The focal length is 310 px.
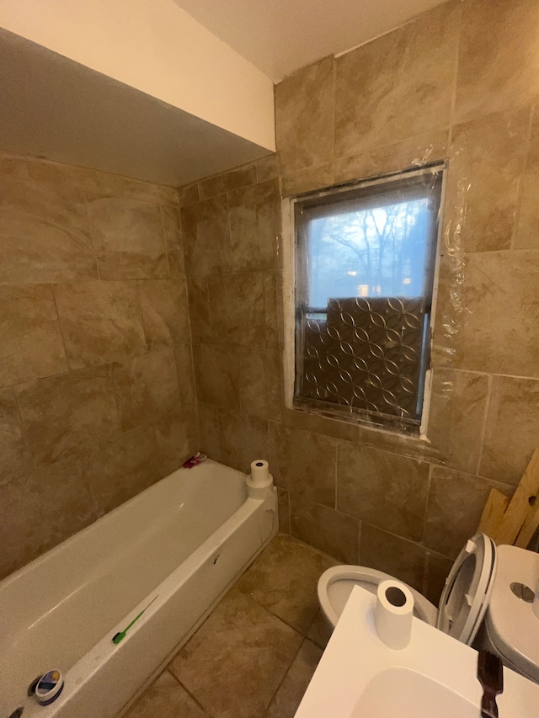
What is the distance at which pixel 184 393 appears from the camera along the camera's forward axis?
6.48ft

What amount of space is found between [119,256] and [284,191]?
88cm

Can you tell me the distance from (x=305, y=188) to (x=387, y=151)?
0.35 meters

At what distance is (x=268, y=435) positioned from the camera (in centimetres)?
173

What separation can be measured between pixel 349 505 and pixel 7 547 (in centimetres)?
153

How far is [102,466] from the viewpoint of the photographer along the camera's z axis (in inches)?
63.5

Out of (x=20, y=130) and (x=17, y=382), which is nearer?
(x=20, y=130)

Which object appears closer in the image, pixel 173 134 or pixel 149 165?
pixel 173 134

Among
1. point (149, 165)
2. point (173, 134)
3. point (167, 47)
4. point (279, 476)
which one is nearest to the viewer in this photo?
point (167, 47)

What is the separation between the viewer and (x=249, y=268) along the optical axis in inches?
61.9

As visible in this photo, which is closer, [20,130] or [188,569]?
[20,130]

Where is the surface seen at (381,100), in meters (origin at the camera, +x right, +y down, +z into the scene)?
(0.40, -0.92, 1.11)

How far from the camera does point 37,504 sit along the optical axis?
4.60 ft

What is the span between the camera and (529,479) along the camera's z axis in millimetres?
1040

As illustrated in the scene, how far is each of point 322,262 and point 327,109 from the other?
57 cm

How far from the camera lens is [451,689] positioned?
624mm

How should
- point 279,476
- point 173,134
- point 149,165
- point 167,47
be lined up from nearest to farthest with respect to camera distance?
point 167,47, point 173,134, point 149,165, point 279,476

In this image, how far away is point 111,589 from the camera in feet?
4.97

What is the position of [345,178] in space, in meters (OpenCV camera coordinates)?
(0.30, -0.72, 1.23)

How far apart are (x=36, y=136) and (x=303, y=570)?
7.32ft

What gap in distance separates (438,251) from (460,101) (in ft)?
1.48

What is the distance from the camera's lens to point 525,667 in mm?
690

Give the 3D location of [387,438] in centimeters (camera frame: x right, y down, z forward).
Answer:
(51, 34, 133)
